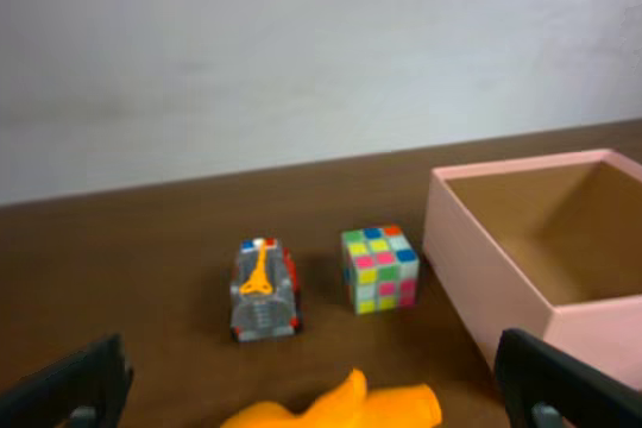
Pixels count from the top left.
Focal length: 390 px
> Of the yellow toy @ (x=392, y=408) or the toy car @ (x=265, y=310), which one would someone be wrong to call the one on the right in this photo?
the toy car
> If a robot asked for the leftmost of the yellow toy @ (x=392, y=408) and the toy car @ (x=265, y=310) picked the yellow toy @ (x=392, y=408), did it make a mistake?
yes
